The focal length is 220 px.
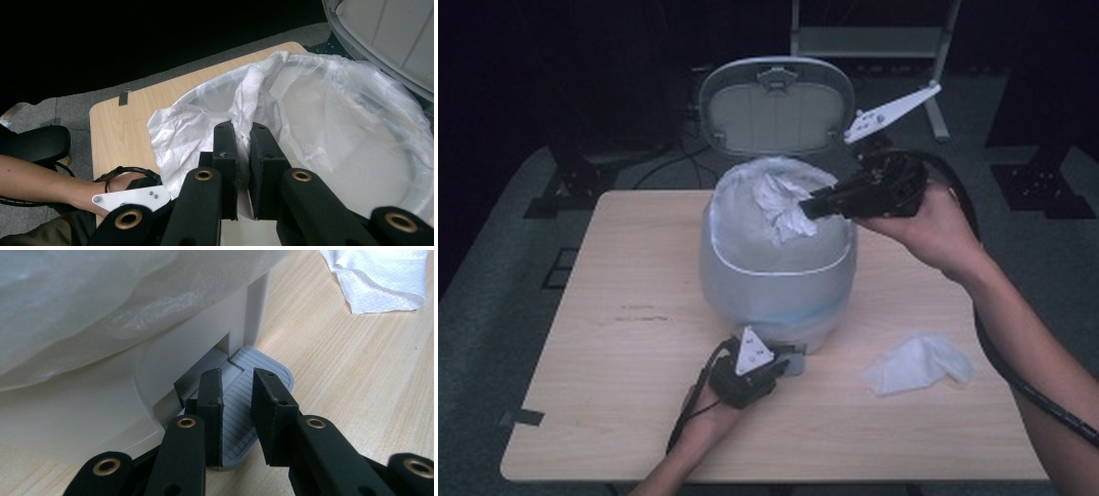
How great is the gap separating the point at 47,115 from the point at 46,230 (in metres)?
1.25

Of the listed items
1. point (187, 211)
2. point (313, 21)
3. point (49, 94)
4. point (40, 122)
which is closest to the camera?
point (187, 211)

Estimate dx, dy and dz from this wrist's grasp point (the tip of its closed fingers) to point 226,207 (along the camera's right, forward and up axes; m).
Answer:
(-0.005, -0.034, -0.023)

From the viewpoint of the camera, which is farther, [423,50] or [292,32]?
[292,32]

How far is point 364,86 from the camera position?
0.662 feet

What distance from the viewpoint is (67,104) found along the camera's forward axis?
4.872ft

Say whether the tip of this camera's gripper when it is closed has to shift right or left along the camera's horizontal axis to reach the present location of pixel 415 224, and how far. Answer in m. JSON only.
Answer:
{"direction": "right", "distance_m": 0.038}

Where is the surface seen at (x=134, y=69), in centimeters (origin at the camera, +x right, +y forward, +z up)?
(-47.9, 129.4, 31.3)

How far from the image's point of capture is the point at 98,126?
1.685ft

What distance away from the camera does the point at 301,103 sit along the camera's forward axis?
27.3cm

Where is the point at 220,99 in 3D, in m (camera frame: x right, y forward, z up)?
(0.004, 0.235, 0.024)

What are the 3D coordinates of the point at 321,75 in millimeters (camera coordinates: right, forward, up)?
(113, 238, 51)

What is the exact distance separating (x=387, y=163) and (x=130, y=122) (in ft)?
1.56

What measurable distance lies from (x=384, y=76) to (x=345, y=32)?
0.06 meters

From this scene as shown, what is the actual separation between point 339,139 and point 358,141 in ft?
0.07

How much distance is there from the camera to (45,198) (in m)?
0.34

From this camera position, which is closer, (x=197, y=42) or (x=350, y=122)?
(x=350, y=122)

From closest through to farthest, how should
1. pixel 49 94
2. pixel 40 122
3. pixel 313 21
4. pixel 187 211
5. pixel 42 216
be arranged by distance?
pixel 187 211 < pixel 42 216 < pixel 49 94 < pixel 40 122 < pixel 313 21

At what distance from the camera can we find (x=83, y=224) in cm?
47.8

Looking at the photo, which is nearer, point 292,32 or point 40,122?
point 40,122

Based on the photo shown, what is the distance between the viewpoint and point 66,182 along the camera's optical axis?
13.57 inches

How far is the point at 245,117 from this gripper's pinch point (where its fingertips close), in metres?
0.01

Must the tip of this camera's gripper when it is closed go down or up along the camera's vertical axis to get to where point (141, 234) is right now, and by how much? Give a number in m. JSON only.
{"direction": "down", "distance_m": 0.019}

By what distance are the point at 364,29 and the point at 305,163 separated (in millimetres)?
165

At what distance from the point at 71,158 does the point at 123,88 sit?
0.50 meters

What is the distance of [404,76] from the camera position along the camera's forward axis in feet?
0.60

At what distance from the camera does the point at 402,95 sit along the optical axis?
18.1 centimetres
